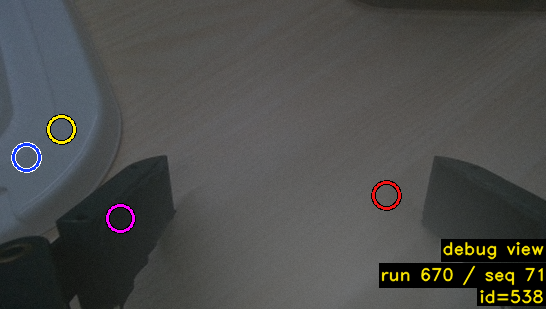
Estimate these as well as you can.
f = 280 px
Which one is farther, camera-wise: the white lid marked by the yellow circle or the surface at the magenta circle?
The white lid marked by the yellow circle.
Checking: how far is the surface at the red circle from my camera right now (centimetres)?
Roughly 10.4 cm.
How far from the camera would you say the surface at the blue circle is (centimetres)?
Roughly 9.9 cm.
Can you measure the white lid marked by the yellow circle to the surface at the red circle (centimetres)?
Roughly 12.4 cm.
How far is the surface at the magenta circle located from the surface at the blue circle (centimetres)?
Roughly 6.5 cm.
